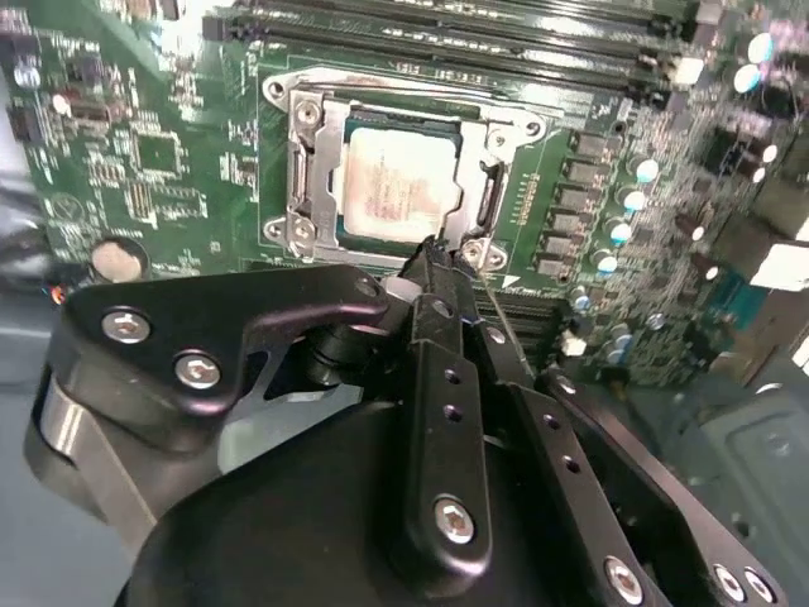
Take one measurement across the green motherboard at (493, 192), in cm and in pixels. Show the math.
Actual size: about 28.7 cm
Edges: (38, 192), (757, 192)
Size in the image = 757 - 38 = 719 px
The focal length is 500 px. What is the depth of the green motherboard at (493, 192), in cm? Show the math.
Distance = focal length * actual size / size in the image = 500 * 28.7 / 719 = 20.0 cm
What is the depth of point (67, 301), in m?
0.068
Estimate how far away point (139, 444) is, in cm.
6.6
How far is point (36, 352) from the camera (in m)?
0.220
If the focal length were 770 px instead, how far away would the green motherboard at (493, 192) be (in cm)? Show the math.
Distance = focal length * actual size / size in the image = 770 * 28.7 / 719 = 30.7 cm
